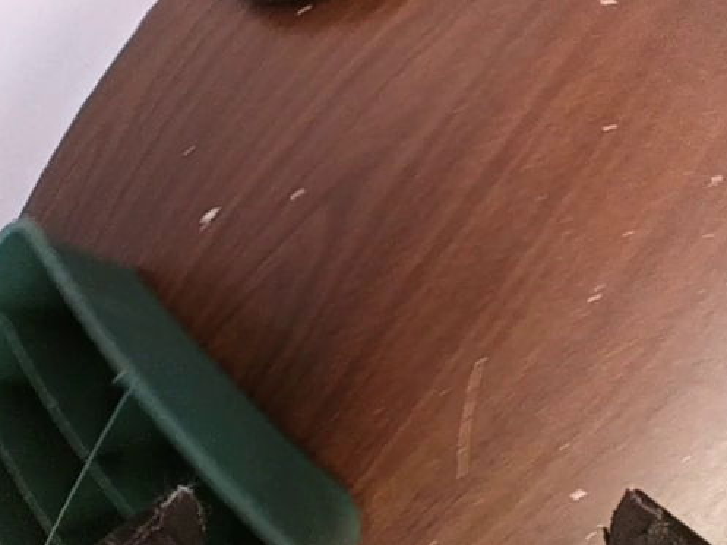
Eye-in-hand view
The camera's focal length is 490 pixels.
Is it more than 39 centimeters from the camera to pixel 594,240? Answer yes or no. No
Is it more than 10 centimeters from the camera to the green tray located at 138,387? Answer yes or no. Yes
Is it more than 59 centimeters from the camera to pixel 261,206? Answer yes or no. No
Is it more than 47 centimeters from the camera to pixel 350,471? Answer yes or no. No
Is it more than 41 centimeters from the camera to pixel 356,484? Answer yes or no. No
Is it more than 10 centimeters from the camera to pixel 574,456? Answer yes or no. Yes
